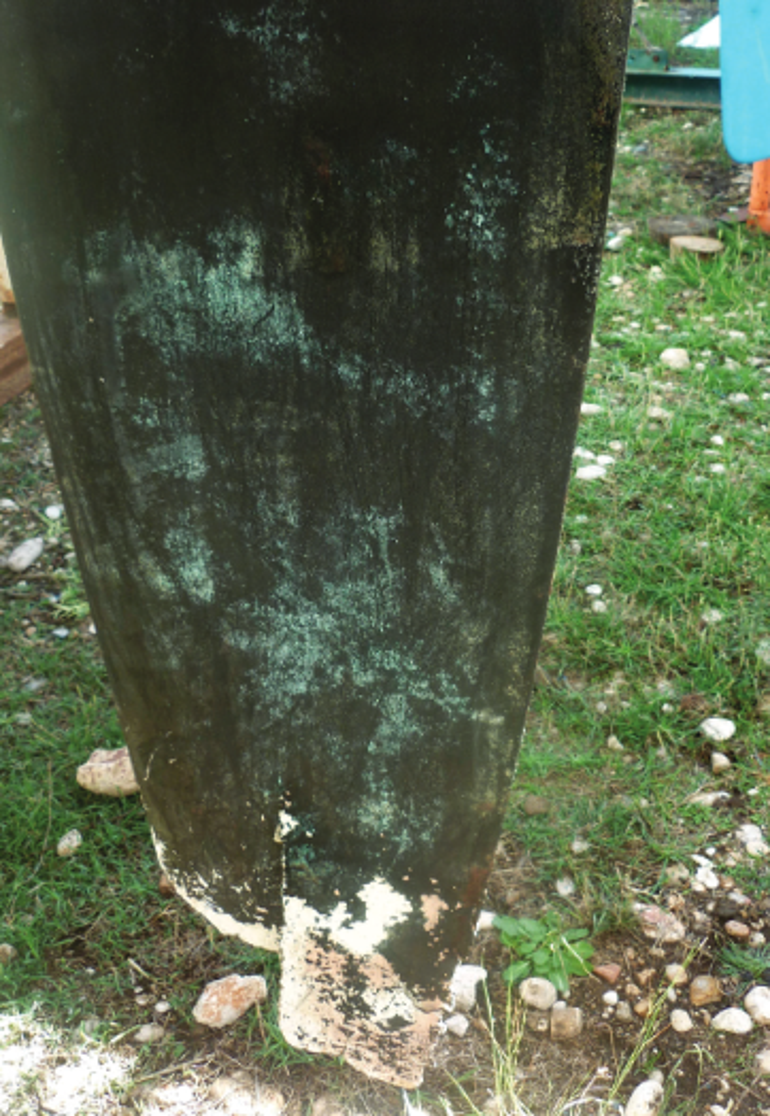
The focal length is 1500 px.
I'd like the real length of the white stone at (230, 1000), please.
approx. 63 millimeters
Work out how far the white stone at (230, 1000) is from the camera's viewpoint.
approx. 1198 millimeters
